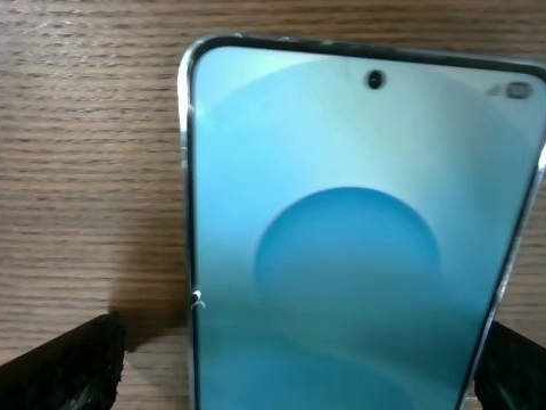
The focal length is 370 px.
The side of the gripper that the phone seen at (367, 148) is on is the right.
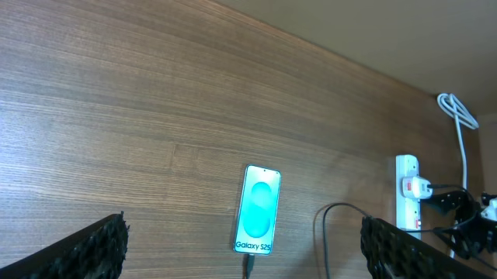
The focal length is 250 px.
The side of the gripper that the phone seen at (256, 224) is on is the right.
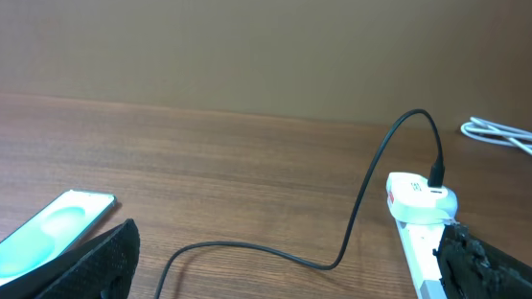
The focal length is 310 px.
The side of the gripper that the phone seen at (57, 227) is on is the left.
